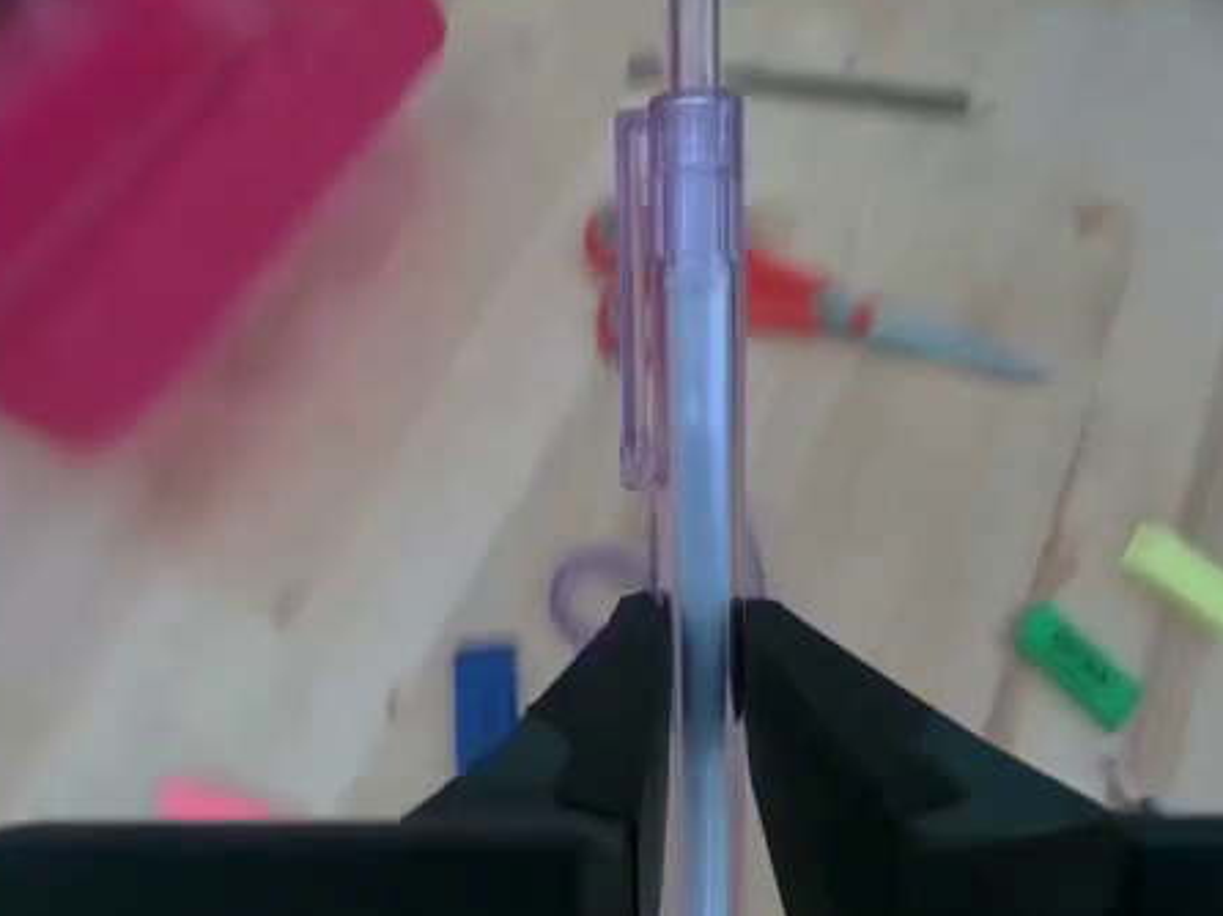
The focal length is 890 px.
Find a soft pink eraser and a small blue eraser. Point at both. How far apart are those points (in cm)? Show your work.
Soft pink eraser: pixel (196, 799), depth ~ 28.1 cm
Small blue eraser: pixel (489, 656), depth ~ 30.1 cm
Gap across the image ~ 10.0 cm
Depth gap = 30.1 - 28.1 = 2.0 cm
Total distance = sqrt(gap across the image**2 + depth gap**2) = sqrt(10.0**2 + 2.0**2) = 10.2 cm
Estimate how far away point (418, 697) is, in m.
0.299
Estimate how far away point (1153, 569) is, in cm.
33.2
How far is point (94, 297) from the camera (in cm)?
24.2
